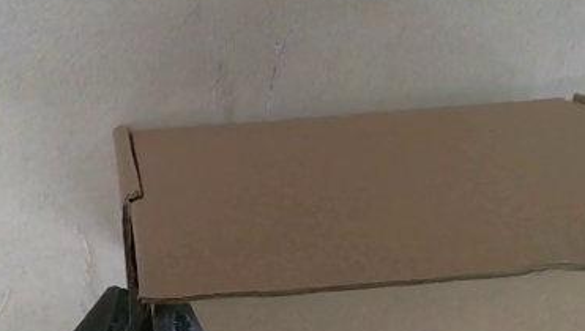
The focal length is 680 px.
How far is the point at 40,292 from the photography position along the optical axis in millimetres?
248

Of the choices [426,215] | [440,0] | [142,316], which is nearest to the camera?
[142,316]

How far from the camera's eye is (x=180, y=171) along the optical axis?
0.189 m

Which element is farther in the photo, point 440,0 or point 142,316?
point 440,0

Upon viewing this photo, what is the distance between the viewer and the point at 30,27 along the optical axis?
224 millimetres

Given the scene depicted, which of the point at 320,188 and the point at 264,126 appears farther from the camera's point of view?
the point at 264,126

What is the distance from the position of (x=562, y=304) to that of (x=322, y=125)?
10.4 cm

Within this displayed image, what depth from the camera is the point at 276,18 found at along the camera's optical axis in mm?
257

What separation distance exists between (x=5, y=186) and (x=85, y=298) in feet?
0.180

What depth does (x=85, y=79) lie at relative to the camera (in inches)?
9.27

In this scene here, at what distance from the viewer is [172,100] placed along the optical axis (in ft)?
0.818

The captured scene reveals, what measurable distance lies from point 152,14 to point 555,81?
0.584 feet

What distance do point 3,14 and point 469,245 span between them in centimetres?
16.5

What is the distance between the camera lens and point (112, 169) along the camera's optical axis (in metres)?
0.247

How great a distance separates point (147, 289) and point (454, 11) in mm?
202

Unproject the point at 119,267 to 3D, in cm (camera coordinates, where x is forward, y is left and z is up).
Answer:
(25.7, 6.8, -4.0)

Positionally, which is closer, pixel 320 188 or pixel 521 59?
pixel 320 188

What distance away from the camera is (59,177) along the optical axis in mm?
240

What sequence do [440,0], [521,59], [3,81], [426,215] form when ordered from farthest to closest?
[521,59], [440,0], [3,81], [426,215]

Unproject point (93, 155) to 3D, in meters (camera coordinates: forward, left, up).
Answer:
(0.243, 0.074, 0.004)

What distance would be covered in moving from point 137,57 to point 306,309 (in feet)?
0.392

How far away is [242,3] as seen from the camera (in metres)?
0.251

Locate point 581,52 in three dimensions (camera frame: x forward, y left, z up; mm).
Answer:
(313, -121, 48)
